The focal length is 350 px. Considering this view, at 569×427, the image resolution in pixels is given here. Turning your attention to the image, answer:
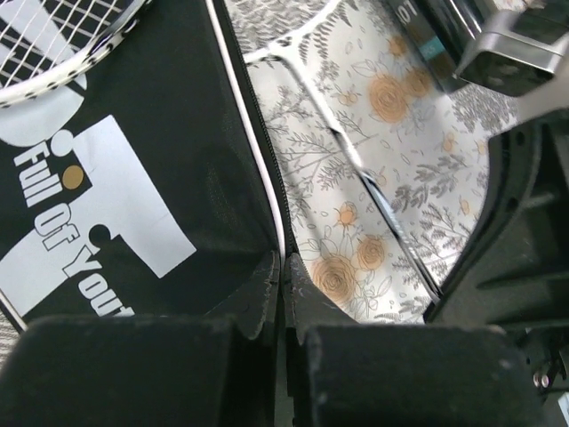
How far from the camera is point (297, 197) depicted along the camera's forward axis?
27.2 cm

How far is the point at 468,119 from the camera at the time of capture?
0.351 m

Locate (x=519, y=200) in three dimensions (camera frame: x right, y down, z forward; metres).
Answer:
(0.112, -0.008, 0.164)

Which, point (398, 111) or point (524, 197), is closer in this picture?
point (524, 197)

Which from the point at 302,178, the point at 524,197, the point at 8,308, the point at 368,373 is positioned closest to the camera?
the point at 368,373

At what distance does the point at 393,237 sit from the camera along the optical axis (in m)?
0.302

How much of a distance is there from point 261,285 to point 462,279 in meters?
0.125

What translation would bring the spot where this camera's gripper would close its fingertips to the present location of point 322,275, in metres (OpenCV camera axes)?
(0.031, 0.027, 0.124)

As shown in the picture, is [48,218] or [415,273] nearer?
[48,218]

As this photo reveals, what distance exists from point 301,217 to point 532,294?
0.154 metres

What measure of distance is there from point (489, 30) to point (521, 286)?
5.18 inches

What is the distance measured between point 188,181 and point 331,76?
0.171 meters

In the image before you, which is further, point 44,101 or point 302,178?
point 302,178

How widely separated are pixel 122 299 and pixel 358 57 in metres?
0.270

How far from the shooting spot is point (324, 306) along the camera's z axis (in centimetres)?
8.9

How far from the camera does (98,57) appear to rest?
0.637 feet

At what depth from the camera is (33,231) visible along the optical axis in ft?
0.616

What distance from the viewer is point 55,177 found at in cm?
19.0

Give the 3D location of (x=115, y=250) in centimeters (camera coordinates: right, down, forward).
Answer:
(-9.4, 1.8, 18.9)

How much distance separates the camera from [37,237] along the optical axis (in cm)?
18.8

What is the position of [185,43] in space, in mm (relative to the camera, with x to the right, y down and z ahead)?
(-58, -99, 197)

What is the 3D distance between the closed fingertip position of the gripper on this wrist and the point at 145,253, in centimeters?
8.5

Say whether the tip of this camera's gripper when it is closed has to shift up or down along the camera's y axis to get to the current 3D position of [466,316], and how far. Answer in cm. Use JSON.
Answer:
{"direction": "down", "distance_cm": 3.3}

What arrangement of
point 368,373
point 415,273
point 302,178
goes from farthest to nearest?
1. point 415,273
2. point 302,178
3. point 368,373

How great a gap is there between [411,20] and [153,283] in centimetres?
30.0

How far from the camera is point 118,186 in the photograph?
0.192 m

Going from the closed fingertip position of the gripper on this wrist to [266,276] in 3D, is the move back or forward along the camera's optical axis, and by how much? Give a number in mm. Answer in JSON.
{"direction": "back", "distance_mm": 36}
